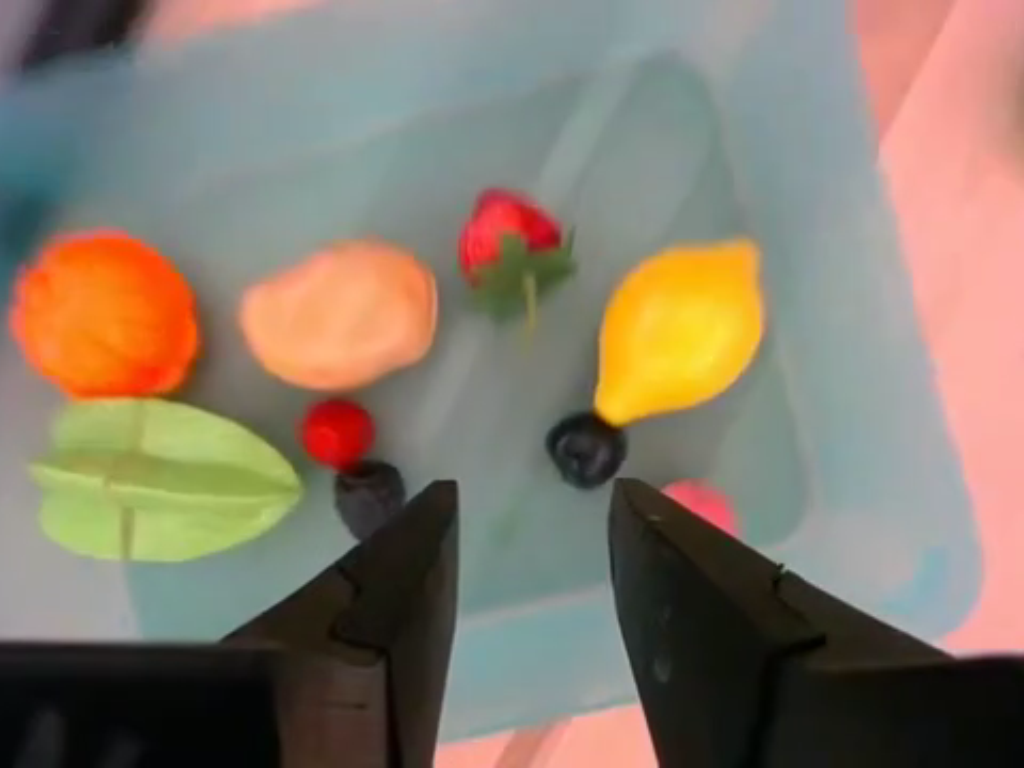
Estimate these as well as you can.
[request] Length of the straight line joining the teal tupperware at x=854, y=340 and the orange fruit at x=103, y=314? In cm, please.
[reply] 23.1 centimetres
[request] Which of the teal tupperware and the yellow lemon is at the greater distance from the camera?
[reply] the teal tupperware
[request] Determine whether the orange fruit is narrower than 2 centimetres.
[reply] no
[request] Estimate the camera's range to the green star-shaped slice. In cm, please.
[reply] 19.6 centimetres
[request] Guess how far the strawberry is from the lens. In cm, please.
[reply] 19.5 centimetres
